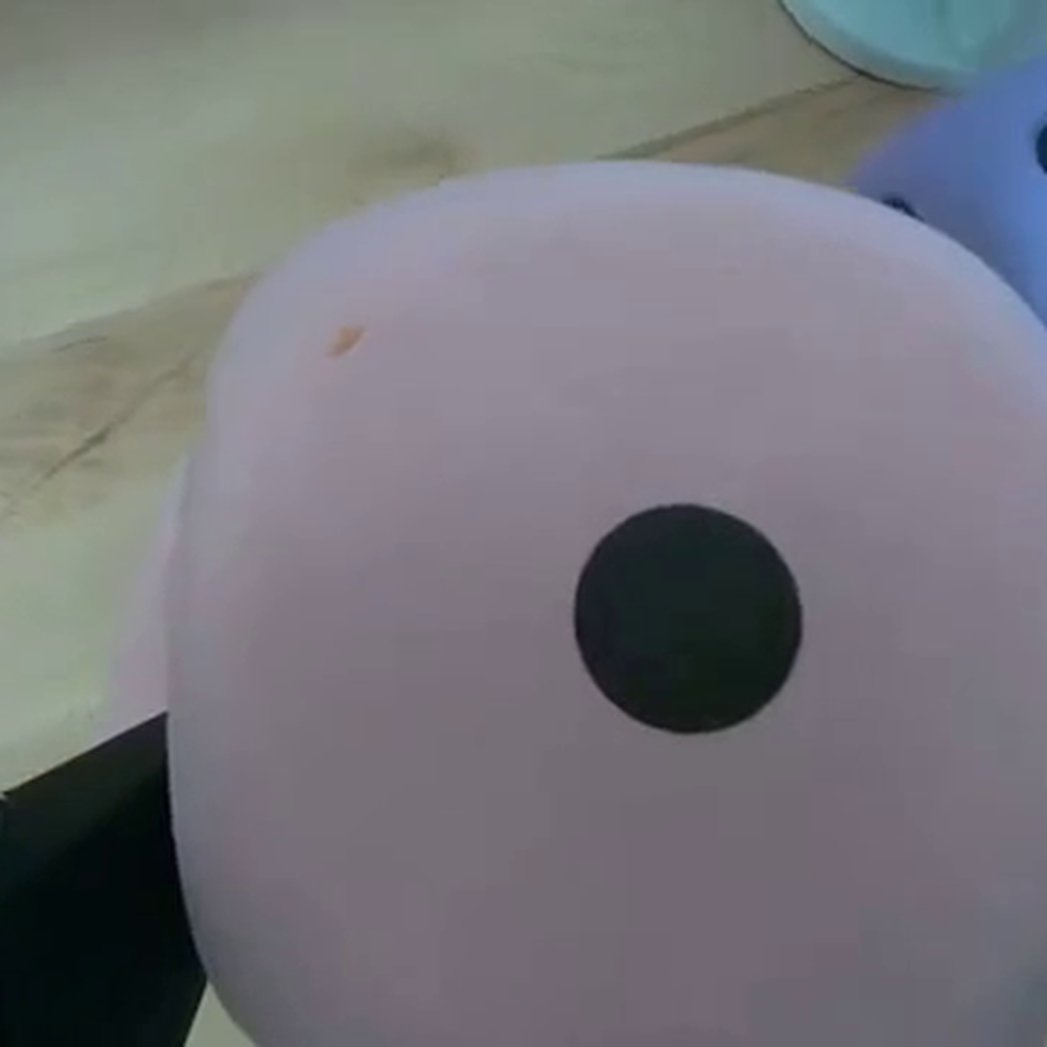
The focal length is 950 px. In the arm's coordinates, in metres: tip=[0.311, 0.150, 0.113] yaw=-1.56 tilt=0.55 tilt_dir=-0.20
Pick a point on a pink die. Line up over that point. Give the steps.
Pink die: at (644, 606)
Spot straight below the gripper: (625, 697)
Error right in the image ≈ -0.008 m (measured parallel to the ground, though from here the point appears right of the landing spot)
Error up in the image ≈ 0.005 m
Image right, in the arm's axes = (cos(yaw), sin(yaw)) = (cos(-1.56), sin(-1.56)) = (0.011, -1.000)
Image up, in the arm's axes = (-sin(yaw), cos(yaw)) = (1.000, 0.011)
Move = error right × image right + error up × image up = -0.008 × (0.011, -1.000) + 0.005 × (1.000, 0.011) = (0.005, 0.008) m
Goal = tip + move = (0.311, 0.150) + (0.005, 0.008) = (0.316, 0.158) m
Length of the move = √(0.005² + 0.008²) = 0.009 m
Lined up before moving (within 0.02 m)? 0.009 < 0.02, so yes
